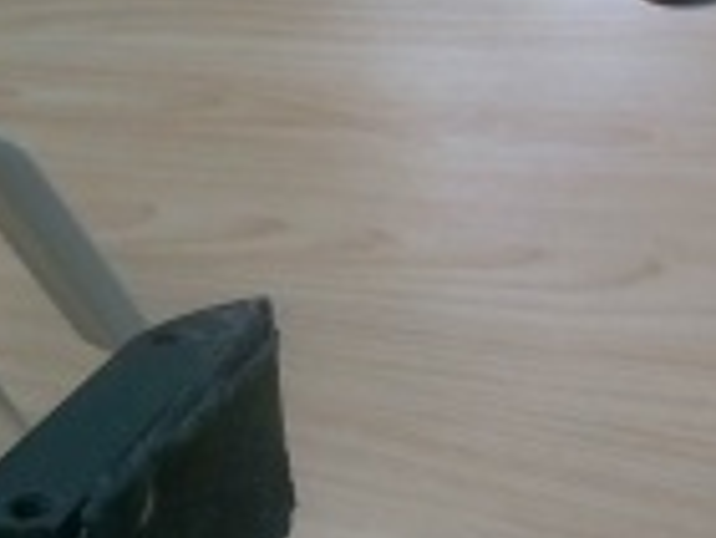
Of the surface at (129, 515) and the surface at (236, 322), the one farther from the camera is the surface at (236, 322).
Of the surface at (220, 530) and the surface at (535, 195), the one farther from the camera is the surface at (535, 195).
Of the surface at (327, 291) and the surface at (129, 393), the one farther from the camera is the surface at (327, 291).
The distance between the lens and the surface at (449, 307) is 288 mm.
